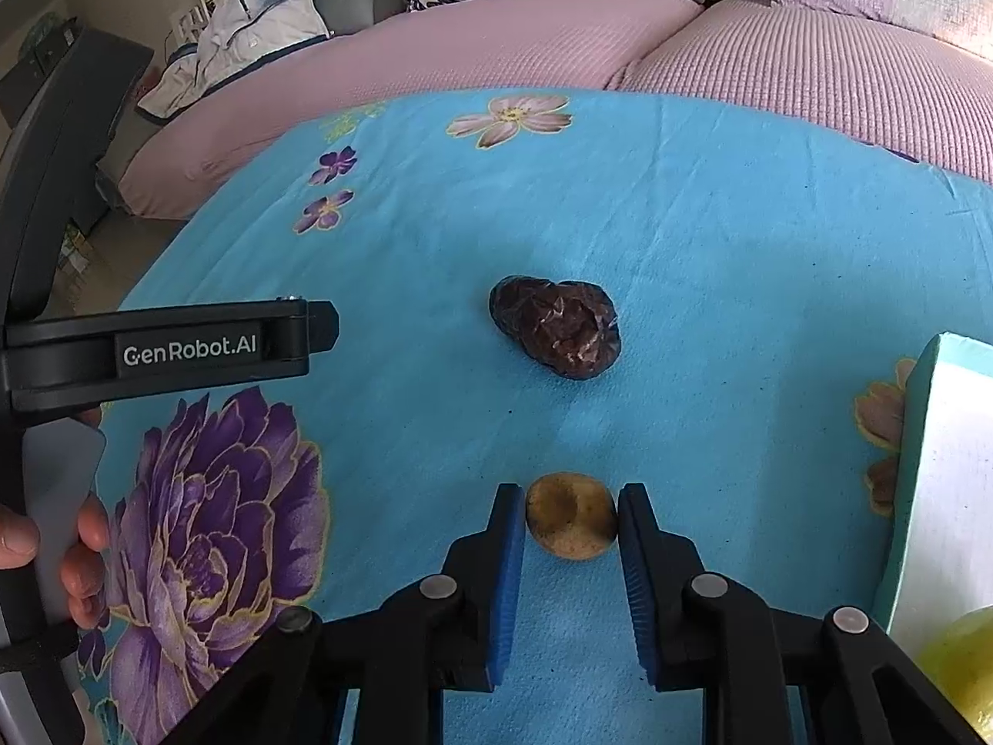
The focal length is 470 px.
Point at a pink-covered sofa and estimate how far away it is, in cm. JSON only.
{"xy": [538, 39], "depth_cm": 41.8}
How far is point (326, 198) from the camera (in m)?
0.270
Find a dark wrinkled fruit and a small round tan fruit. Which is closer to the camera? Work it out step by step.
Dark wrinkled fruit: pixel (556, 325), depth: about 14.9 cm
Small round tan fruit: pixel (571, 516), depth: about 11.8 cm
Depths: 11.8 < 14.9
Answer: small round tan fruit
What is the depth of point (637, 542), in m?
0.092
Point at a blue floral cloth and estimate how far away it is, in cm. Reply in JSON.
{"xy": [723, 233], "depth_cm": 19.6}
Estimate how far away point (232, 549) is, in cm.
14.3
